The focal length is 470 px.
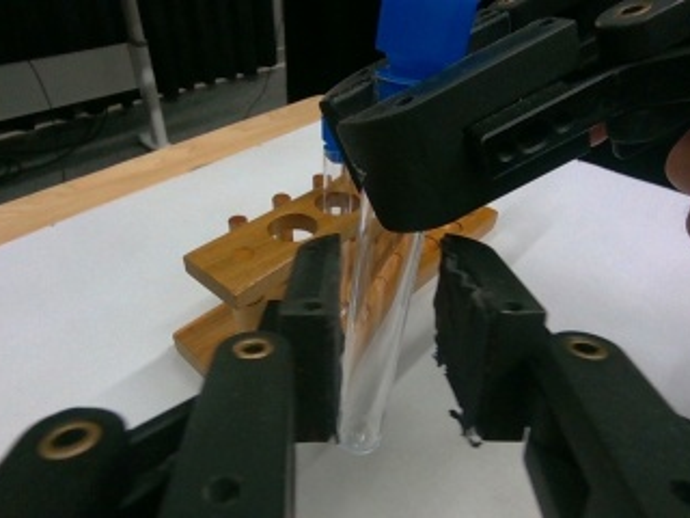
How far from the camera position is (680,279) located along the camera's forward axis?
1.063 feet

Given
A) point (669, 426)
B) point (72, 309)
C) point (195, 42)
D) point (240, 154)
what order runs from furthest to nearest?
point (195, 42)
point (240, 154)
point (72, 309)
point (669, 426)

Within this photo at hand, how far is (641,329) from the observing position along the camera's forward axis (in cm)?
28.5

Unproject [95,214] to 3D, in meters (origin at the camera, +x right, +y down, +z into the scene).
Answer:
(-0.194, -0.035, 0.365)

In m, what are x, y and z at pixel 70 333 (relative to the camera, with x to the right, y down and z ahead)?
(-0.159, 0.043, 0.270)

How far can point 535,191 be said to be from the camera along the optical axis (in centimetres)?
41.4

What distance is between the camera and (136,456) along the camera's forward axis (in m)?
0.06

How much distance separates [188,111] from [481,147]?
2.29m

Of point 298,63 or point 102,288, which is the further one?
point 298,63

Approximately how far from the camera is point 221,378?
6.3 centimetres

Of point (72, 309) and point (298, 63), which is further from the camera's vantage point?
point (298, 63)

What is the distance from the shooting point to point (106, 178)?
0.45 metres

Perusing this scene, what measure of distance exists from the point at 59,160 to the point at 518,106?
203.5 cm

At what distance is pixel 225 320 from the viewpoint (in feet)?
0.86

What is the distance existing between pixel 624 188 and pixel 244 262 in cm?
37.9

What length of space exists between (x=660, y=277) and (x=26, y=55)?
6.785ft

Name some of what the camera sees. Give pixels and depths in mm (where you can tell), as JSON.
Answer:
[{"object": "clear test tube", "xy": [376, 346]}, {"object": "wooden rack", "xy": [257, 253], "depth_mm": 196}]

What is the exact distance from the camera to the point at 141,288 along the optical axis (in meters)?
0.30
